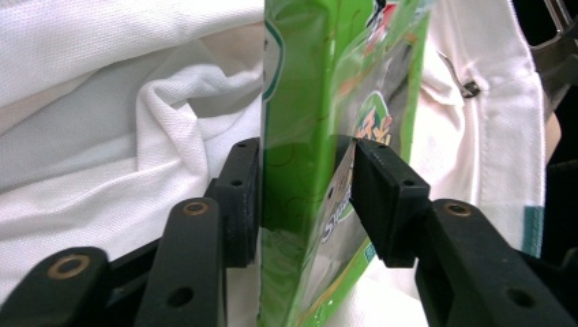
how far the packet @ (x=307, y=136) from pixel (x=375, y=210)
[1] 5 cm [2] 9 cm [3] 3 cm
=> [3]
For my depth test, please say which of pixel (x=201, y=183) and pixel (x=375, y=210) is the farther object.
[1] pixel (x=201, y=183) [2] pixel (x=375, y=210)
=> [1]
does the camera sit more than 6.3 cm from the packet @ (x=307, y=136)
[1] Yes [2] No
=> [1]
